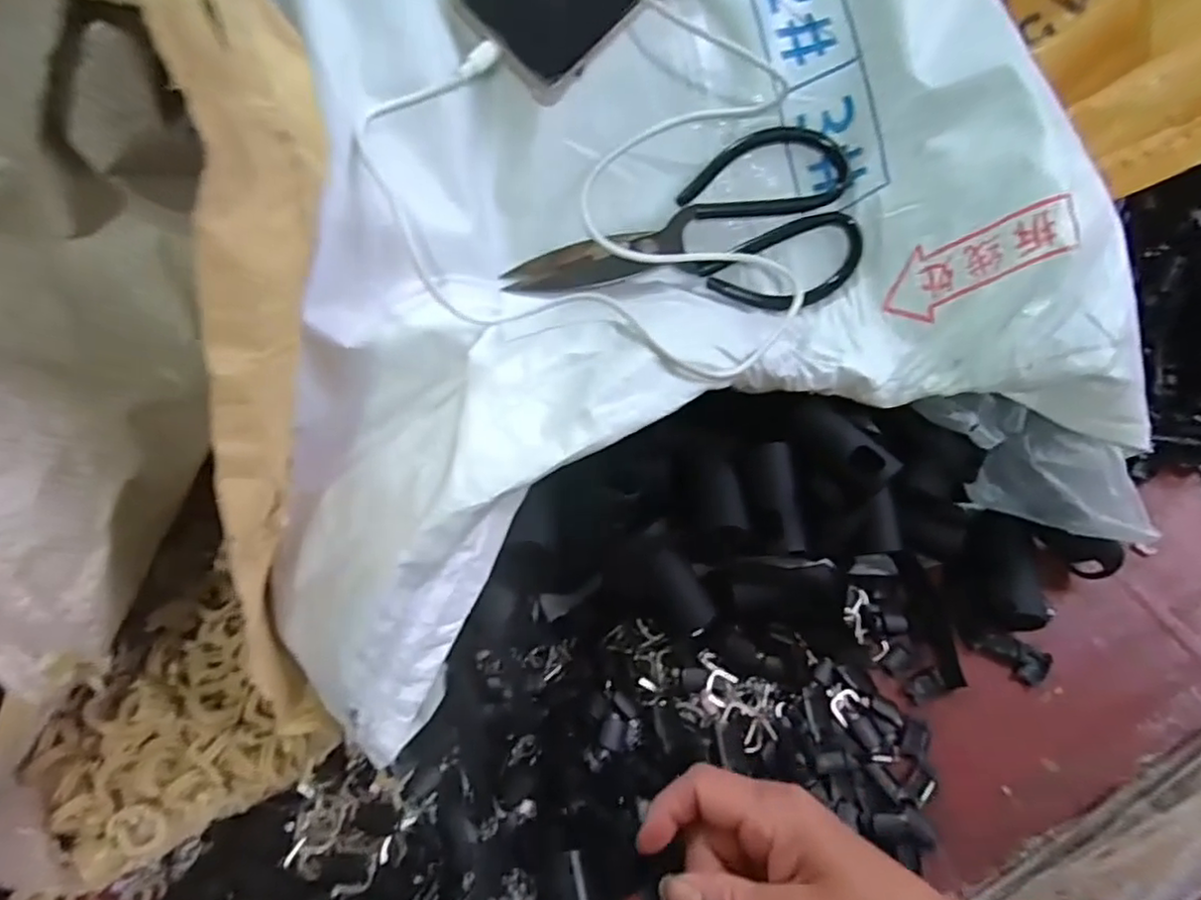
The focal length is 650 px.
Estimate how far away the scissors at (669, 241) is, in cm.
37.9
